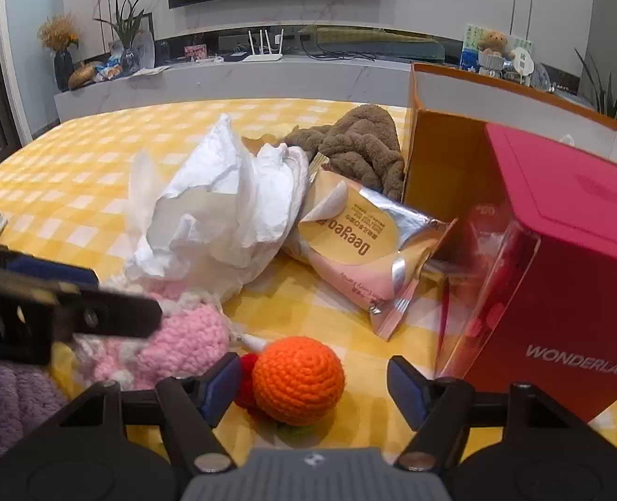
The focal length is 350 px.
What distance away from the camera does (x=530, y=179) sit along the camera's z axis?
119 millimetres

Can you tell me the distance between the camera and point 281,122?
0.480 meters

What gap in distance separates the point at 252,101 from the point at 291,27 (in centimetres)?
140.7

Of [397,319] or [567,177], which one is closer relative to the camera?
[567,177]

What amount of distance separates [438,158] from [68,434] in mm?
224

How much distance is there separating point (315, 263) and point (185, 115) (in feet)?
1.503

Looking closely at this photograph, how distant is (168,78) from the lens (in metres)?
1.676

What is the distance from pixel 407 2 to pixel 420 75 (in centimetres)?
154.6

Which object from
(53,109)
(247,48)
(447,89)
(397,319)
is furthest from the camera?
(53,109)

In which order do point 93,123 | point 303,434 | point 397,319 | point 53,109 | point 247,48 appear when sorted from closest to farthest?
point 303,434
point 397,319
point 93,123
point 247,48
point 53,109

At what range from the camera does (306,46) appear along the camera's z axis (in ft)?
5.464

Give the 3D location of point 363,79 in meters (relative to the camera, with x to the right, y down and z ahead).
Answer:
(0.253, -0.815, 1.503)

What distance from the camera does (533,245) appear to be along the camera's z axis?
0.098 meters

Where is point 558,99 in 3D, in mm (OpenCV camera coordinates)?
(289, -186, 303)

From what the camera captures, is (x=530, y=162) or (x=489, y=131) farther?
(x=489, y=131)

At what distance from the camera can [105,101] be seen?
1.823 metres

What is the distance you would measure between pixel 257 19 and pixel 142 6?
2.644 feet

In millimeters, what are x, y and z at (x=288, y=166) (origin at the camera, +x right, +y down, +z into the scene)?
(-13, -56, 229)

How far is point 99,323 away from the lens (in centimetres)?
12.0

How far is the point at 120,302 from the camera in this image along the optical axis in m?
0.126

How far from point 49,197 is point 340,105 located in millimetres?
459

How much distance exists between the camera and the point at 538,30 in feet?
4.109

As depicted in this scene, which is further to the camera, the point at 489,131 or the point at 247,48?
the point at 247,48
